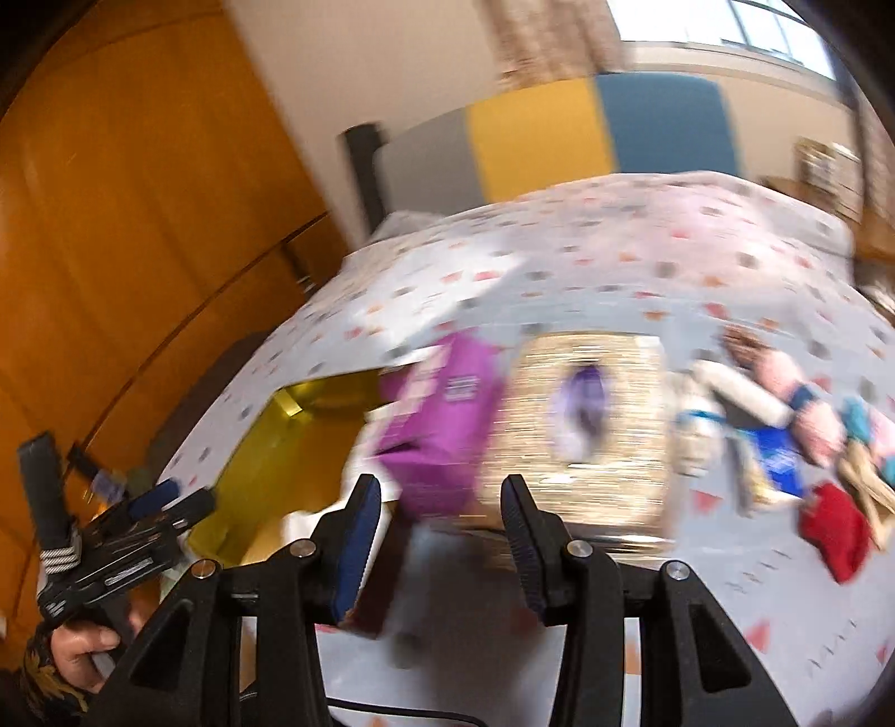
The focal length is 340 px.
Could you tell me the width of the purple box at (433, 443) (centimeters)? Tell me briefly.
Probably around 6.0 cm.
Of the two, the glittery gold box at (613, 498) and the purple box at (433, 443), which is closest to the camera? Tell me briefly.
The glittery gold box, it seems.
